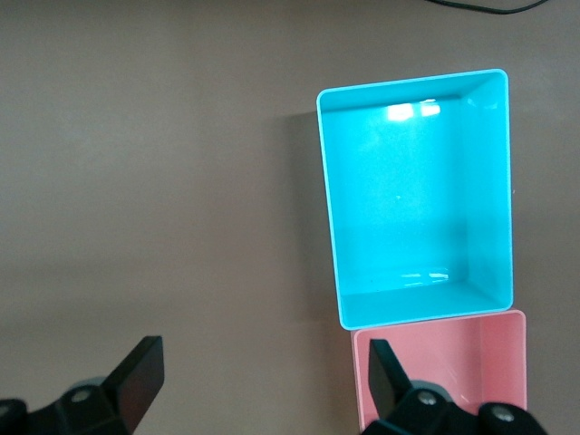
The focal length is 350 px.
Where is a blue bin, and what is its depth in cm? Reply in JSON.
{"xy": [415, 149], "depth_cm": 54.6}
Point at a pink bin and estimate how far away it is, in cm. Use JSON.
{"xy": [472, 355], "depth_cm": 59.7}
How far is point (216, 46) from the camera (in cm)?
51.9
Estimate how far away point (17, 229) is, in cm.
55.5
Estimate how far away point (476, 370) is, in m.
0.601
